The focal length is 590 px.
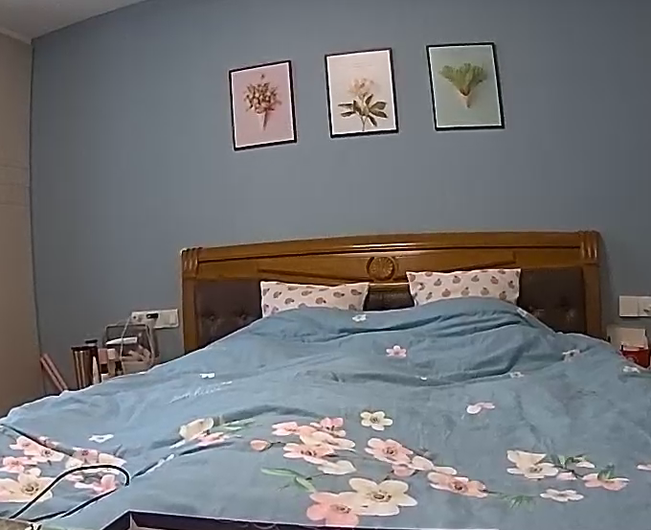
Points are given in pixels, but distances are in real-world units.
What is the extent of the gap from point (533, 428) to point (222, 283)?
5.735 ft

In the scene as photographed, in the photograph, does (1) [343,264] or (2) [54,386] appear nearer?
(1) [343,264]

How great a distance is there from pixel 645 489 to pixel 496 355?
3.545ft

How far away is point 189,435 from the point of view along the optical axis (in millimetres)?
1016

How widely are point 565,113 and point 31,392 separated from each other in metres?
2.936

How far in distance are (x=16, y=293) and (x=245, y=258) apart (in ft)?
4.160

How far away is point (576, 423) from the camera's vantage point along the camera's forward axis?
1.075m

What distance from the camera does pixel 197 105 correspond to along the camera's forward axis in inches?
107.26

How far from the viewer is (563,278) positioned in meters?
2.244

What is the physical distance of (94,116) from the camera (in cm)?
285.6

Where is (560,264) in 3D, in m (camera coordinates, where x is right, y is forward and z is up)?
(0.953, 2.272, 0.033)

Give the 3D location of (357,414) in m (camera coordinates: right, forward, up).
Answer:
(0.060, 1.053, -0.272)

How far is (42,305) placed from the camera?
9.576 ft

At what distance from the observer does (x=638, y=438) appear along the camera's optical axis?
943mm

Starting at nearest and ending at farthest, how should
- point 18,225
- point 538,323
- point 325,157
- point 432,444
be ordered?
point 432,444, point 538,323, point 325,157, point 18,225

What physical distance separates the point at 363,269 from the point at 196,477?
1.777 metres

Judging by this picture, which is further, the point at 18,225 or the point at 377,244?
the point at 18,225

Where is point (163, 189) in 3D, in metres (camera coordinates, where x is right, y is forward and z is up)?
(-0.771, 2.756, 0.382)

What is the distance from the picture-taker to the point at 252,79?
2663 millimetres

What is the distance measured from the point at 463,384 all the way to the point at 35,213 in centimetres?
250.0

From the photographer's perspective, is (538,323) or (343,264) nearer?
(538,323)

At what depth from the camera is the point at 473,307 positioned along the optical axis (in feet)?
6.837

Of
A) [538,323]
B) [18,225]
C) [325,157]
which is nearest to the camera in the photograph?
[538,323]
